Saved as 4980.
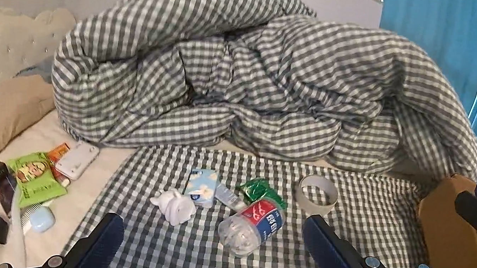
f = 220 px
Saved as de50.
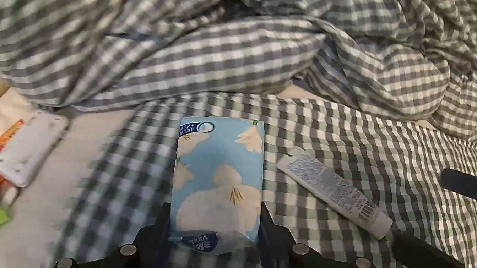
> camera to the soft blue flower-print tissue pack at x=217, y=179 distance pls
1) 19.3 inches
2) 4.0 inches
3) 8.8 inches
2
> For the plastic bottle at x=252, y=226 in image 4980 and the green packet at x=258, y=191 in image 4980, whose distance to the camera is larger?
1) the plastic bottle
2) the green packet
2
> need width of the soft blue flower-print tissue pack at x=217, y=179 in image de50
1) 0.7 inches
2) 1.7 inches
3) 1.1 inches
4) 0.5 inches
2
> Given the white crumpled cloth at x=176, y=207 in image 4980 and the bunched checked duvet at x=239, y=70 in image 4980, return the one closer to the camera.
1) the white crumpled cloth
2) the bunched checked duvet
1
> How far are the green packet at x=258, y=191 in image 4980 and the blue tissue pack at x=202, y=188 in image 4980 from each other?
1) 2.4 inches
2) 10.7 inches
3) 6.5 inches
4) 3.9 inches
4
